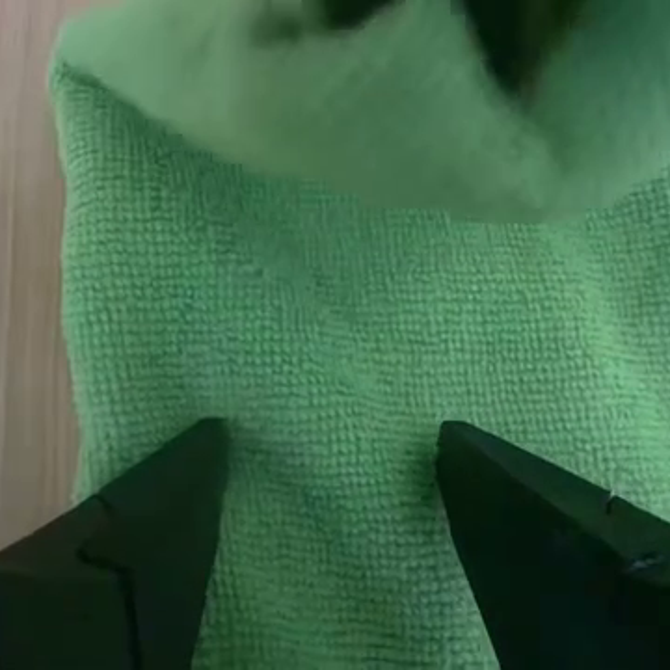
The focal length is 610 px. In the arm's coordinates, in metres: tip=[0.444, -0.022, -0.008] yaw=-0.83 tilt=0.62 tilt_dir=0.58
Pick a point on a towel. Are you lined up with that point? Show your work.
Towel: pixel (326, 354)
Spot straight below the gripper: (332, 441)
Offset right in the image ~ -0.001 m
Offset up in the image ~ 0.016 m
Image right, in the arm's axes = (cos(yaw), sin(yaw)) = (cos(-0.83), sin(-0.83)) = (0.675, -0.738)
Image up, in the arm's axes = (-sin(yaw), cos(yaw)) = (0.738, 0.675)
Move = offset right * image right + offset up * image up = -0.001 * (0.675, -0.738) + 0.016 * (0.738, 0.675) = (0.011, 0.012) m
Goal = tip + move = (0.444, -0.022) + (0.011, 0.012) = (0.455, -0.010) m
Length of the move = sqrt(0.011**2 + 0.012**2) = 0.016 m
Lined up (within 0.02 m)? 0.016 < 0.02, so yes
